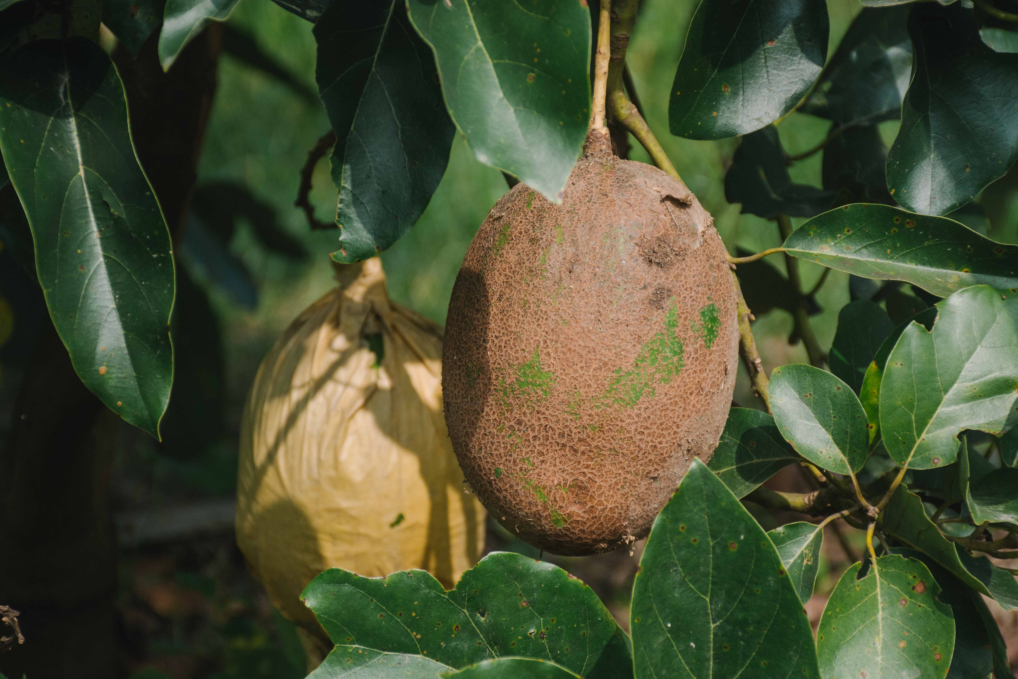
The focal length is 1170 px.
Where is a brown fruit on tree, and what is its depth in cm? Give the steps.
Pixel: (589, 353)
Opposite edges: (555, 552), (625, 161)
Size in pixels = sqrt((625 - 555)^2 + (552 - 161)^2) = 397 px
Actual size ≈ 14.7 cm
Distance from the camera = focal length * actual size / size in pixels = 1170 * 14.7 / 397 = 43.3 cm
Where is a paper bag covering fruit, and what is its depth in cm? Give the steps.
Pixel: (352, 450)
Opposite edges: (325, 649), (361, 264)
Size in pixels = sqrt((361 - 325)^2 + (649 - 264)^2) = 387 px
Actual size ≈ 19.7 cm
Distance from the camera = focal length * actual size / size in pixels = 1170 * 19.7 / 387 = 59.6 cm
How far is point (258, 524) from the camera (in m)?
0.60
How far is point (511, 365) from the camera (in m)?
0.43
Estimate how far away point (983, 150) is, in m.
0.47
